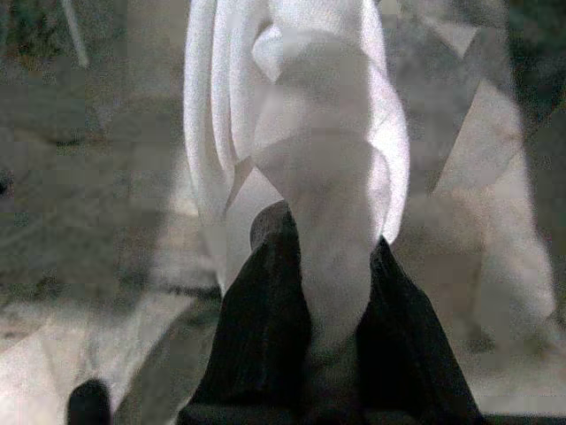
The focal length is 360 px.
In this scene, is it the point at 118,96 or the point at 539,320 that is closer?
the point at 539,320

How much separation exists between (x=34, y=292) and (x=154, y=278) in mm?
222

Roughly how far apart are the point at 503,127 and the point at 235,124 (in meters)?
0.839

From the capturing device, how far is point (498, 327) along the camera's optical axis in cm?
65.9

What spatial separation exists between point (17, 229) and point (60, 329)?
225mm

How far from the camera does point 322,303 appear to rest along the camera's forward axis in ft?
0.198

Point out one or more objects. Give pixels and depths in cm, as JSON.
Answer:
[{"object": "bunched white garment", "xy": [301, 133], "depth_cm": 7.4}]

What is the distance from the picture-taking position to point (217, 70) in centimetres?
11.2

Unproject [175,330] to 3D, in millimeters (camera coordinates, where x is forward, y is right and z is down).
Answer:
(638, -196, 218)

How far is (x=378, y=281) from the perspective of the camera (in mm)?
62

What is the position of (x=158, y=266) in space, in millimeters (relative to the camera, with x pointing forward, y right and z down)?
(675, -239, 108)

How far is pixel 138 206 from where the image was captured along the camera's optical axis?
0.715 m

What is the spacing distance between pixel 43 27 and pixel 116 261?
650 millimetres

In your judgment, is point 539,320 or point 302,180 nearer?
point 302,180

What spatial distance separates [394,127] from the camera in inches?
2.88

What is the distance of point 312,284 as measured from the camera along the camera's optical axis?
61 mm

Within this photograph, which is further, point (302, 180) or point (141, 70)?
point (141, 70)

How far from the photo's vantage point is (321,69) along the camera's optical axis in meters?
0.079
